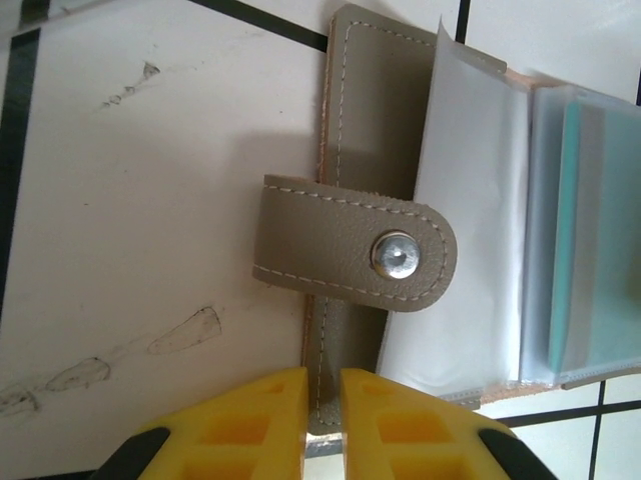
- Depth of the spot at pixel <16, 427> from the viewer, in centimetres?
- 7 cm
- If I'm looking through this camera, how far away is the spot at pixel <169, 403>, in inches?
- 3 in
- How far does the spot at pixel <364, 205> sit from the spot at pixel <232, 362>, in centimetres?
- 5 cm
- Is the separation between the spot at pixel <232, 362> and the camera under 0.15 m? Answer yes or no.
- Yes
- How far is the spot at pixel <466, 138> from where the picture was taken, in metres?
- 0.10 m
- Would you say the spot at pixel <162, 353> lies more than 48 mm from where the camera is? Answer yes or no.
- Yes
